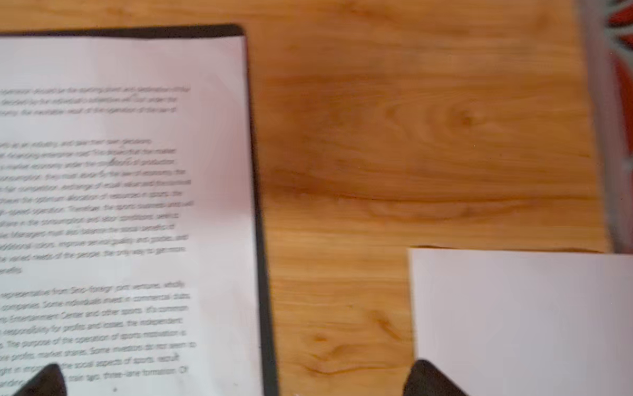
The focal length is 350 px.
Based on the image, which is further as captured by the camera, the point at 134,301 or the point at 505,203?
the point at 505,203

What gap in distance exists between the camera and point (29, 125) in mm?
159

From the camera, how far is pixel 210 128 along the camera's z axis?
0.617 feet

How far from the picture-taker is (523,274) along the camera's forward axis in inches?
9.26

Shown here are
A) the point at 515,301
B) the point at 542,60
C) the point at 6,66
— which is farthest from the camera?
the point at 542,60

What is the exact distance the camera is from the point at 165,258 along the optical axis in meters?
0.17

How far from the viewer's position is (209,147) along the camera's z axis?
0.613 ft

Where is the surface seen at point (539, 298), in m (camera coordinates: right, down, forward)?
(0.120, 0.052, 0.236)

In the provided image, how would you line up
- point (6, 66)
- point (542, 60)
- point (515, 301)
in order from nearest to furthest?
point (6, 66)
point (515, 301)
point (542, 60)

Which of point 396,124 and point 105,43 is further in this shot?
point 396,124

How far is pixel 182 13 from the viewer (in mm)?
192

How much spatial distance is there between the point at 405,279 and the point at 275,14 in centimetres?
16.2

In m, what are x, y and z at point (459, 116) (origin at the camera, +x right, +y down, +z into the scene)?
(0.082, -0.047, 0.236)

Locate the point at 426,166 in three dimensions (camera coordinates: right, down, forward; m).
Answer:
(0.060, -0.018, 0.226)

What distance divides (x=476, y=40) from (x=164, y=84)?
0.20 m

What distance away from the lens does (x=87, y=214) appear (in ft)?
0.54

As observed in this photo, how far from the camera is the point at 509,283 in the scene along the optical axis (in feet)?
0.76

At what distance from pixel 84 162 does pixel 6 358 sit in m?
0.10

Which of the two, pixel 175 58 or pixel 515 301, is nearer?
pixel 175 58

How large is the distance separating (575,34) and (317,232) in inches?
8.33

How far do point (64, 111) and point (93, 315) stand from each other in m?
0.10

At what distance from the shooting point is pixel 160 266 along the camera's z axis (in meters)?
0.17

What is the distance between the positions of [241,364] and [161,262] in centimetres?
6.3
